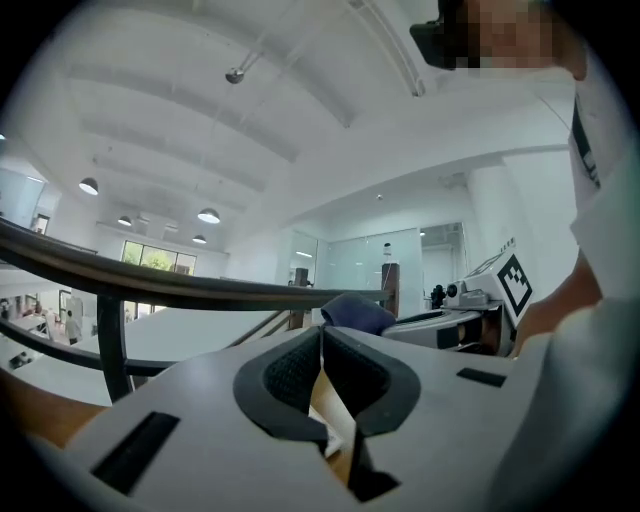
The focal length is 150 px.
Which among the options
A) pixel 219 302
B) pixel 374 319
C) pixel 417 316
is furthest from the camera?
pixel 219 302

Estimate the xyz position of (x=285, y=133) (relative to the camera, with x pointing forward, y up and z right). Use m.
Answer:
(2.937, 2.905, -0.874)

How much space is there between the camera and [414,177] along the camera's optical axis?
5.541ft

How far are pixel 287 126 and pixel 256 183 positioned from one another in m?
2.471

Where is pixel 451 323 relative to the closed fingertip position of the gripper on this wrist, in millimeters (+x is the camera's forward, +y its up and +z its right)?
(0, -10, 114)

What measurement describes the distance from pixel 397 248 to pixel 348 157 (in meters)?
2.732

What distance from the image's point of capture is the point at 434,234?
4495 mm

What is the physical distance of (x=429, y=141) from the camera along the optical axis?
1463 millimetres

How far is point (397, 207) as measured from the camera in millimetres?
4100

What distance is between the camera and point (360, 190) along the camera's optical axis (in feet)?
7.111

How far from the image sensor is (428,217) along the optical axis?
3.506 metres

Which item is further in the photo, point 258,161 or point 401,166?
point 258,161

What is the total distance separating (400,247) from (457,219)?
1.686 metres

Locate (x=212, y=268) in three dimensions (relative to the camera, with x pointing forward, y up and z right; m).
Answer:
(6.600, -0.619, -5.523)

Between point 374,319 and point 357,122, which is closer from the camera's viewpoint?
point 374,319

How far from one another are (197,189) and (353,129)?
5.652 metres

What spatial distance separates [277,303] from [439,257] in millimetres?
6445

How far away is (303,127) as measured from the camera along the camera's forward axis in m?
2.776

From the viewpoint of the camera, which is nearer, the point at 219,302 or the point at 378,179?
the point at 219,302

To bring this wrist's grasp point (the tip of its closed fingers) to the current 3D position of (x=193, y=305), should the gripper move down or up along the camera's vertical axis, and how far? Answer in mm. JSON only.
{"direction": "down", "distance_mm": 65}

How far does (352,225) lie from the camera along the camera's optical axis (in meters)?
5.045

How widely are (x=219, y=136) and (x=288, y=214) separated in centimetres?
276.6

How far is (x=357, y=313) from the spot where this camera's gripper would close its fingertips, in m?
0.059

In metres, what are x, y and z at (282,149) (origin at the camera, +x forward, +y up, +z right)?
(3.408, 2.802, -1.048)

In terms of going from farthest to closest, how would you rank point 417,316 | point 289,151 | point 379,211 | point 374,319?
point 379,211 → point 289,151 → point 417,316 → point 374,319

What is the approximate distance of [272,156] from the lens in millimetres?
3609

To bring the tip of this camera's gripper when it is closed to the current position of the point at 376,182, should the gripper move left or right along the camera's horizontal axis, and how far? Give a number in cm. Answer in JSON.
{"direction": "right", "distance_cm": 76.1}
